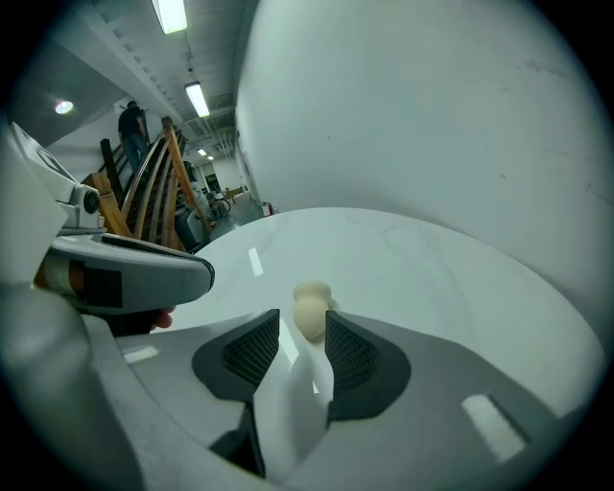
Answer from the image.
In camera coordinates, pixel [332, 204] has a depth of 60.7 cm.
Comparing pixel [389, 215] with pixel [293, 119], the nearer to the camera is pixel [389, 215].
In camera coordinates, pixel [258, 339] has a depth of 7.9 cm.
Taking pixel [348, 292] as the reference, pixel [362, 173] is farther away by 22.7 cm.
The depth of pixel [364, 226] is 29.3 cm.
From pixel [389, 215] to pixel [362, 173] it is 16.3 cm.
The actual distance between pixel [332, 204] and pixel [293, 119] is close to 48.9 cm.
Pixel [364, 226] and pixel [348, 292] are 17.3 cm apart.
